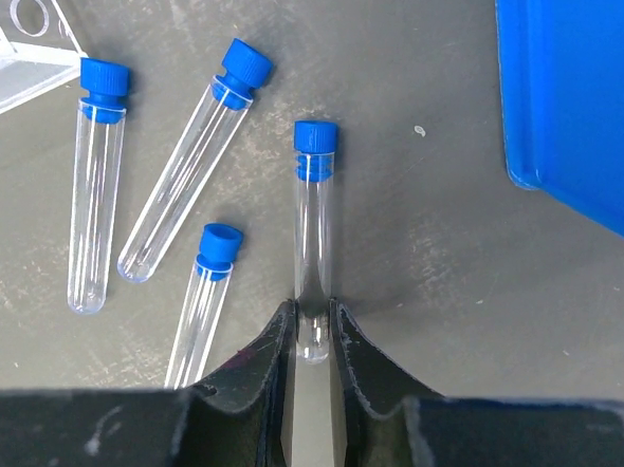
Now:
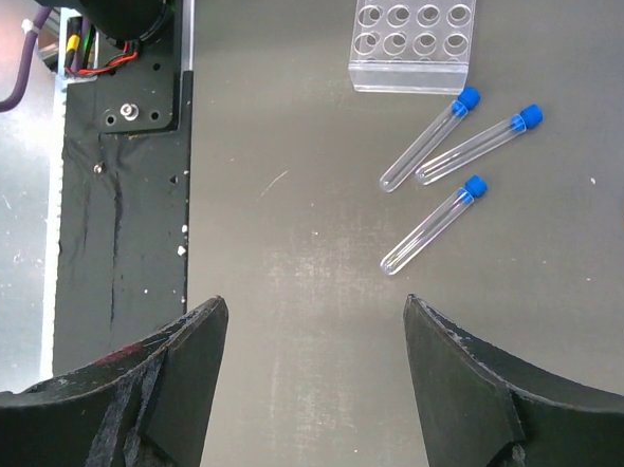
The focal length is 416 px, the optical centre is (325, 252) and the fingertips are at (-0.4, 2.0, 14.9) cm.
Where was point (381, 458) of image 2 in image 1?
out of view
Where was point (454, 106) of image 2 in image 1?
[89, 113]
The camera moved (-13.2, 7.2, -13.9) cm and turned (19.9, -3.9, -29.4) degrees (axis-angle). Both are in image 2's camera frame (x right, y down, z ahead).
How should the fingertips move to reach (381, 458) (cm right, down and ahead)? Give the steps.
In image 1: out of view, so can't triangulate
Estimated depth: about 28.1 cm
Right of the camera = (x - centre x) * depth / focal length = (381 - 325) * 28.1 / 416 = 3.8 cm
Down from the camera = (y - centre y) * depth / focal length = (458 - 252) * 28.1 / 416 = 13.9 cm
From the fingertips = (right, down, depth) - fingertips = (3.8, 13.9, 28.1) - (-0.4, 2.0, 14.9) = (4.2, 11.9, 13.2) cm
If I closed now, would that point be between the fingertips? no
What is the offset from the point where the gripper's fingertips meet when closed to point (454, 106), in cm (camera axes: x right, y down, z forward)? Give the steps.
In image 1: (89, 113)
Lens distortion: small
Corrected for the turn = (89, 113) rotated by (-19.9, 3.9, 29.4) degrees = (195, 180)
Disparity in x = 195 - 454 = -259 px
Pixels from centre = 195 - 325 = -130 px
Depth = (focal length * move right - pixels from centre * move ahead) / disparity = (416 * (-13.2) - (-130) * (-13.9)) / (-259) = (-5491.2 - 1807) / (-259) = -7298.2 / (-259) = 28.2 cm
Right of the camera = (x - centre x) * depth / focal length = (454 - 325) * 28.2 / 416 = 8.7 cm
Down from the camera = (y - centre y) * depth / focal length = (106 - 252) * 28.2 / 416 = -9.9 cm
From the fingertips = (right, down, depth) - fingertips = (8.7, -9.9, 28.2) - (-0.4, 2.0, 14.9) = (9.1, -11.9, 13.3) cm
If I closed now, would that point be between the fingertips? no
